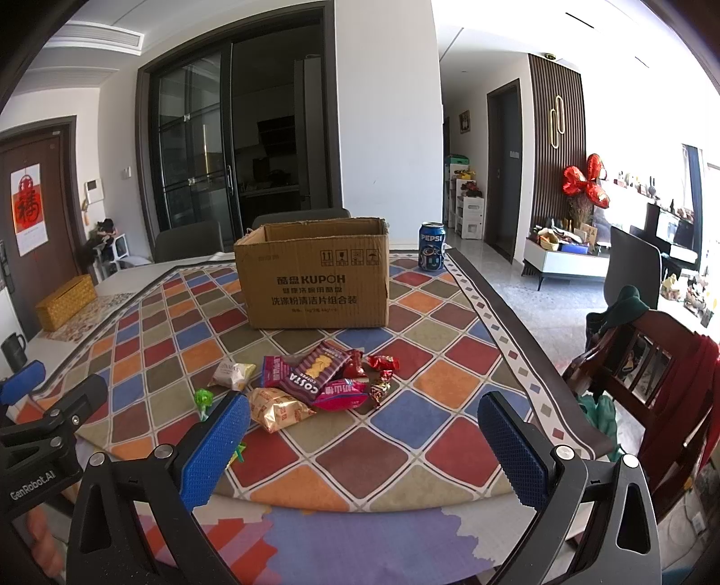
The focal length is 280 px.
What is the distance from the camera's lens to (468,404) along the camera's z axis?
11.22 inches

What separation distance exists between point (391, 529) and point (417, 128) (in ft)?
5.441

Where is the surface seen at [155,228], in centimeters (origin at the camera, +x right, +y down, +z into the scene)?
(-159.9, -62.6, 161.8)

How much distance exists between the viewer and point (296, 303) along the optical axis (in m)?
0.413

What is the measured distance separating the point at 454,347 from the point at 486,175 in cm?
349.5

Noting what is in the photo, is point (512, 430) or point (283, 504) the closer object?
point (512, 430)

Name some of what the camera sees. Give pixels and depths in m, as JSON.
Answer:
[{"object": "maroon Costa packet", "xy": [312, 372], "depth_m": 0.308}, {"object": "open cardboard box", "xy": [315, 274], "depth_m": 0.388}, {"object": "Pepsi can", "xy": [431, 247], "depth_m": 0.607}, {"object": "pink packet", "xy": [342, 395], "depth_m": 0.267}, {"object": "white Denmark packet", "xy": [232, 374], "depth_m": 0.311}, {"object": "golden packet", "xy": [278, 409], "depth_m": 0.255}]

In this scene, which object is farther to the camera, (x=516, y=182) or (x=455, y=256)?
(x=516, y=182)

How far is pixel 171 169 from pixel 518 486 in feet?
7.570

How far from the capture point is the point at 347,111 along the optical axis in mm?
1246

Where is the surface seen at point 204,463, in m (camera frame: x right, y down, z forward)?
(-0.048, 0.046, 0.064)

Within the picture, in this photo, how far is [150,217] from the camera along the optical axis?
155.0 centimetres

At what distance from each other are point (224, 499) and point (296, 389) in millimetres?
145

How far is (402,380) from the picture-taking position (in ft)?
1.097

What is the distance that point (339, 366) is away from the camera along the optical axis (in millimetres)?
323

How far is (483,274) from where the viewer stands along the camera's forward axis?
2461mm

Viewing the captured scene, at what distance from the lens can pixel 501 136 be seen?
2.625 meters

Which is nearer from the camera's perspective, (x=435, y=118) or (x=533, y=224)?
(x=435, y=118)
